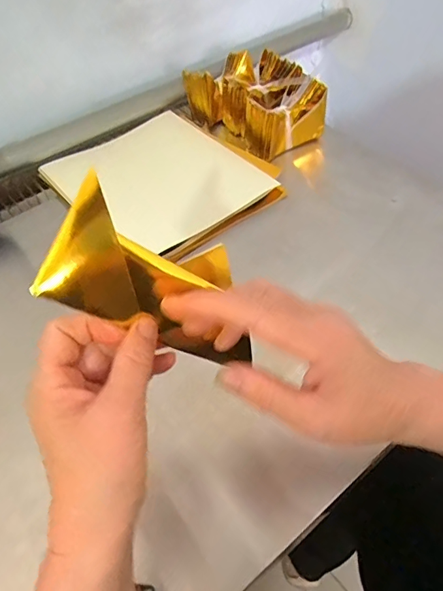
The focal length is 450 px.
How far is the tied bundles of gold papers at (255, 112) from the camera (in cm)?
65.4
